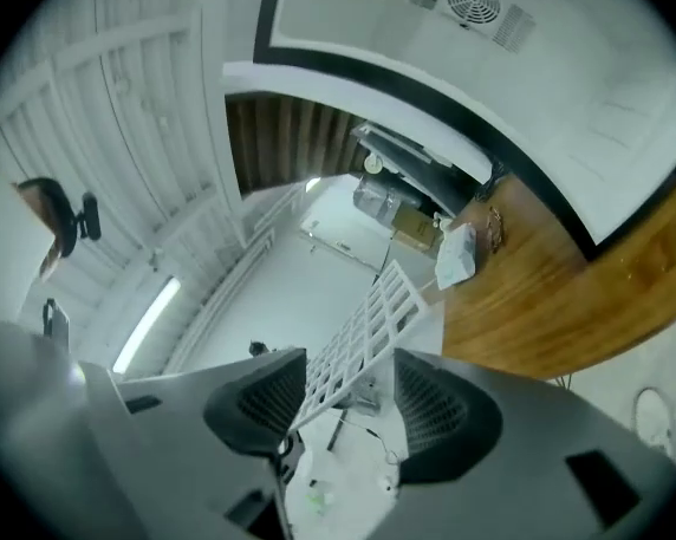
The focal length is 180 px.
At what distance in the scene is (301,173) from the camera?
8.488 ft

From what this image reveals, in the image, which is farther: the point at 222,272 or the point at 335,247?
the point at 335,247

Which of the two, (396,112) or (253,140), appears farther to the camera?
(253,140)

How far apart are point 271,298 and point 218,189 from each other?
1958 mm

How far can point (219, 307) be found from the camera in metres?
2.657

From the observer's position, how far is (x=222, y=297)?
261.0cm

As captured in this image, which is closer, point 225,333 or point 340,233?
point 225,333

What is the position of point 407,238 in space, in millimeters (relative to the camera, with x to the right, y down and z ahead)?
(773, -358, 1901)

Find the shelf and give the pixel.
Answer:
[365, 332]

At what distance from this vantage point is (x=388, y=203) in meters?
2.239

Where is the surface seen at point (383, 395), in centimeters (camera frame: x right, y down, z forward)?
(51.6, 146.3, 180.0)

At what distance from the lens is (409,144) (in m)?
0.976

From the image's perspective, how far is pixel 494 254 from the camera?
0.346 m

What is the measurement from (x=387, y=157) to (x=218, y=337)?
131.42 inches

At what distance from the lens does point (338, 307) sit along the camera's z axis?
3254mm

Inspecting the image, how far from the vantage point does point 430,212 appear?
1.969m

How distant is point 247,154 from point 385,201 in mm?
1875

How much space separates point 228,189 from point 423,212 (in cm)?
240.1
